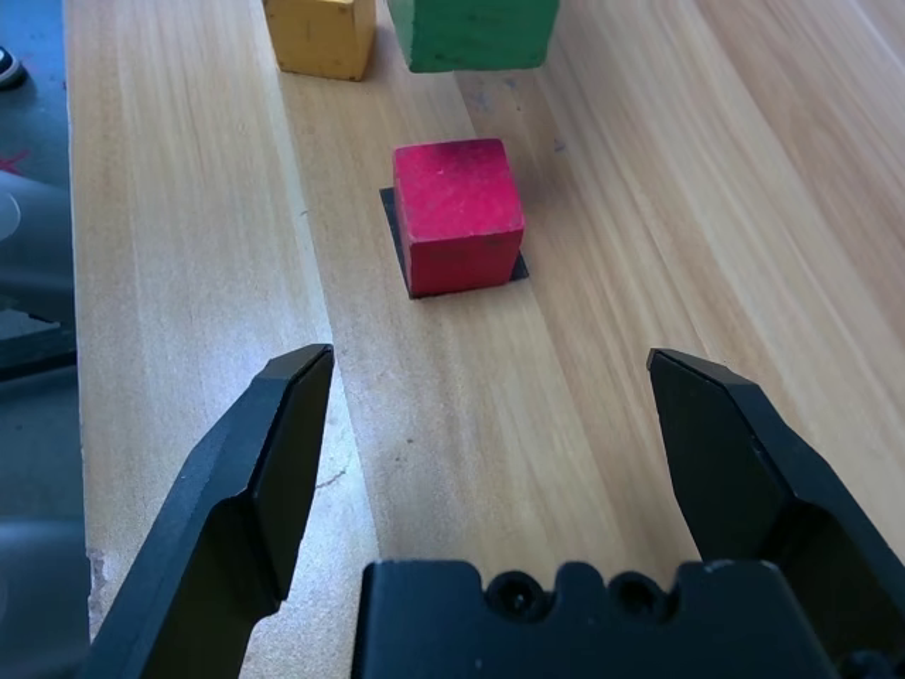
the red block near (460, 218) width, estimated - 4.1 cm
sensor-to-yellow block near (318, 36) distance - 23.8 cm
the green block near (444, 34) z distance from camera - 15.3 cm
